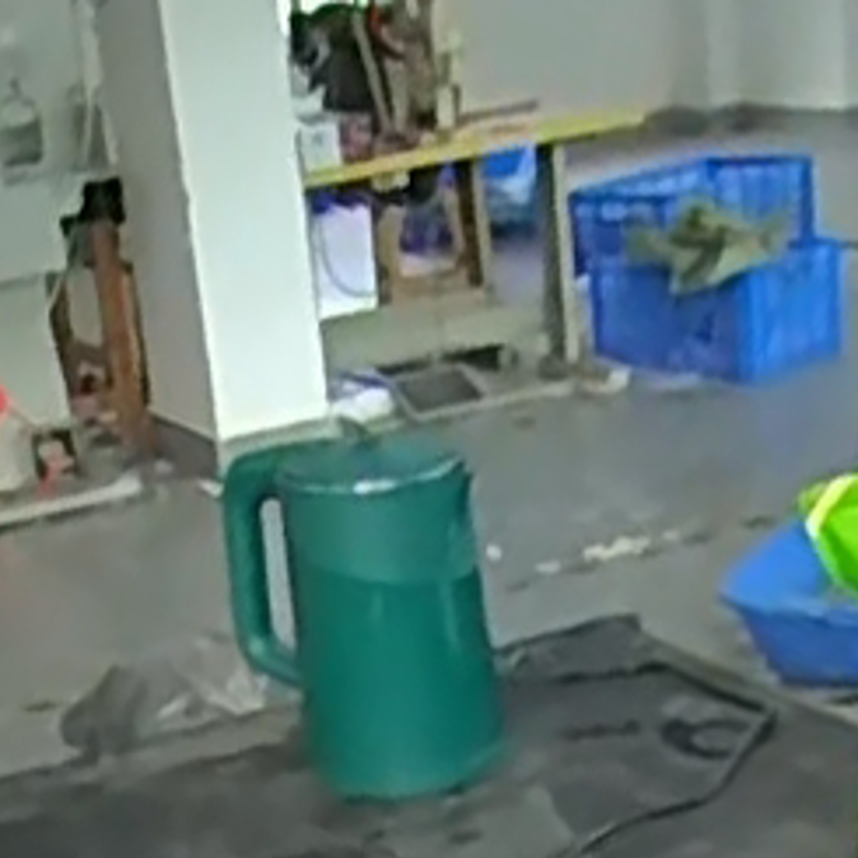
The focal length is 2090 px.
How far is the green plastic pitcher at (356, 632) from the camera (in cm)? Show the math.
Edge pixels: (363, 430), (363, 798)
Actual size ≈ 26.5 cm
Apparent size = 798 - 430 = 368 px
Depth = focal length * actual size / apparent size = 2090 * 26.5 / 368 = 150.5 cm
